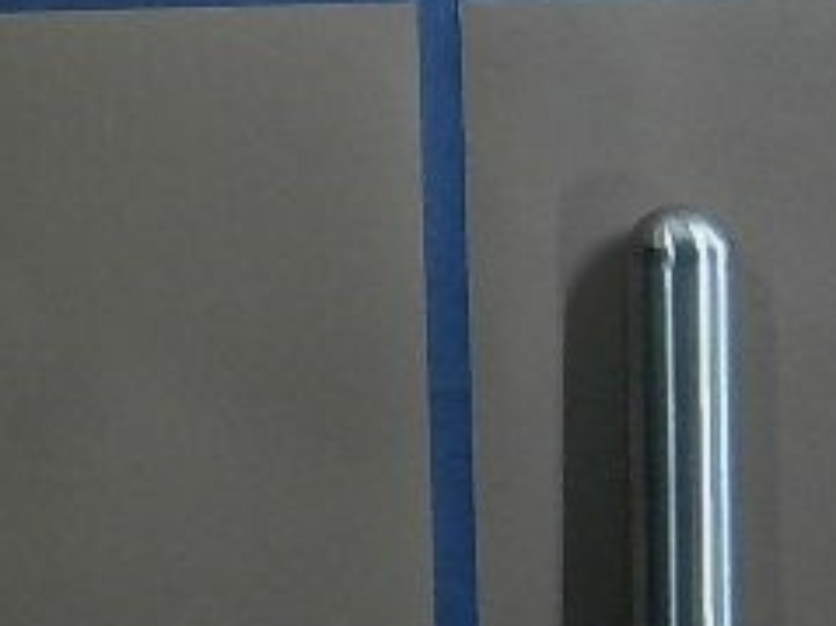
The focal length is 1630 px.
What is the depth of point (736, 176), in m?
0.370
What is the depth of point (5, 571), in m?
0.374
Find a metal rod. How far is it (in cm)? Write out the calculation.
Pixel: (683, 309)
Endpoints: (638, 556), (736, 556)
Size in the image = 736 − 638 = 98 px
Actual size ≈ 2.1 cm
Depth = focal length × actual size / size in the image = 1630 × 2.1 / 98 = 34.9 cm
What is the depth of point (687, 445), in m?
0.354
